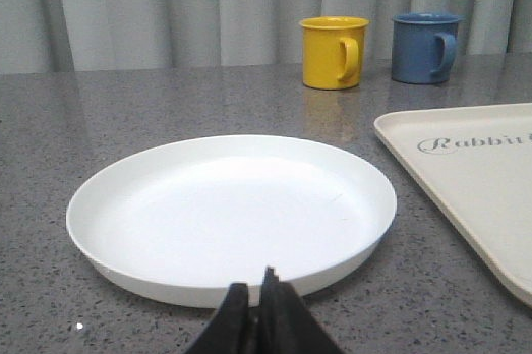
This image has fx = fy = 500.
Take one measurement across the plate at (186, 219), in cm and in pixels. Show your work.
Actual size ≈ 17.0 cm
Edge pixels: (69, 233), (395, 208)
Size in the image = √((395 − 69)² + (233 − 208)²) = 327 px
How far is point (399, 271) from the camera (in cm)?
24.9
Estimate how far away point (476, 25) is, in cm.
69.4
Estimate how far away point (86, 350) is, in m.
0.206
